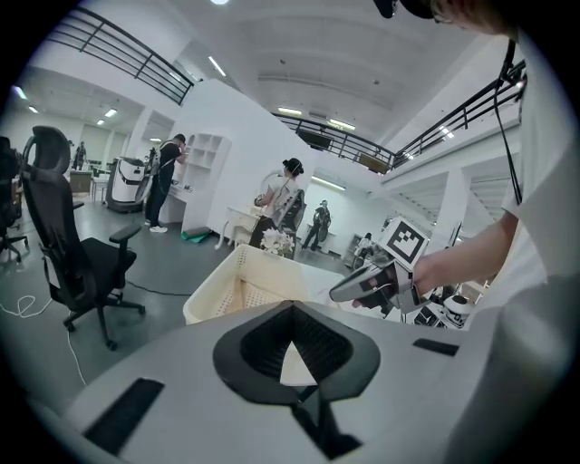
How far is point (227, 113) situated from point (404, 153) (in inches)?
170.37

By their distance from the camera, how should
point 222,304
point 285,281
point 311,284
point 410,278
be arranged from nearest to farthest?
point 410,278 → point 222,304 → point 285,281 → point 311,284

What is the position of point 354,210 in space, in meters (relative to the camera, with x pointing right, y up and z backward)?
(2.189, 0.783, -4.331)

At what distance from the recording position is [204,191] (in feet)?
7.301

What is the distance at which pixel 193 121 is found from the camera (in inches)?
88.12

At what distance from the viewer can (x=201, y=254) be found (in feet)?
6.089

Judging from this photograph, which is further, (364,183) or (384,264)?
(364,183)

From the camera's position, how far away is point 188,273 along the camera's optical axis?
139.7cm

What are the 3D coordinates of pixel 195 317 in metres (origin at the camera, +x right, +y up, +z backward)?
(-0.153, -0.136, -0.176)

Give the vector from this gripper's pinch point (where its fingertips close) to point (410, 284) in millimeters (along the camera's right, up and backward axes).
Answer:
(183, -26, -60)

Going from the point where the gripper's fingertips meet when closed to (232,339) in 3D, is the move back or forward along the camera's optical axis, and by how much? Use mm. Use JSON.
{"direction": "back", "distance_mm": 58}

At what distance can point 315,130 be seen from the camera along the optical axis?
3.548m

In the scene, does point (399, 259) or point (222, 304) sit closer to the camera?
point (399, 259)

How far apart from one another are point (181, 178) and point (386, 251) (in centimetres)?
343.0

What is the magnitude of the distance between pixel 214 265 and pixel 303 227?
10.508ft

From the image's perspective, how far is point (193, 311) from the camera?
198mm

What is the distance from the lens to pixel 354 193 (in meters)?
4.256

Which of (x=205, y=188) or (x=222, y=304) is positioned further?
(x=205, y=188)

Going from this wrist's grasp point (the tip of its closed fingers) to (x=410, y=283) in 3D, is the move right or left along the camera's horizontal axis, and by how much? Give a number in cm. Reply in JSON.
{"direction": "right", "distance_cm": 18.2}

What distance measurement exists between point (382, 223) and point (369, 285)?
201.11 inches

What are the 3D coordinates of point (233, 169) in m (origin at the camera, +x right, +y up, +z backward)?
(-1.051, 1.217, -2.324)

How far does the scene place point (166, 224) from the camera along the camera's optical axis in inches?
82.15

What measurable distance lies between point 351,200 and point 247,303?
4664mm

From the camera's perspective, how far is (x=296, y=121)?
3.573 metres

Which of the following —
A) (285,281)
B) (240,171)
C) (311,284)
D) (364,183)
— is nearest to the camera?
(285,281)

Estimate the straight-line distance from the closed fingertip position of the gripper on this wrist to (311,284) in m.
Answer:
0.644

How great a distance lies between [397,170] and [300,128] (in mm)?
2987
